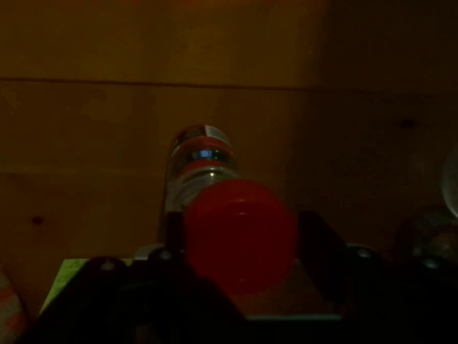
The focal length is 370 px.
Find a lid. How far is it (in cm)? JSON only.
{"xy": [241, 226], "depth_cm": 16.2}
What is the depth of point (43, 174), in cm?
33.7
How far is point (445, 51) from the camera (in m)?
0.287
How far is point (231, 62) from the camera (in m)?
0.293
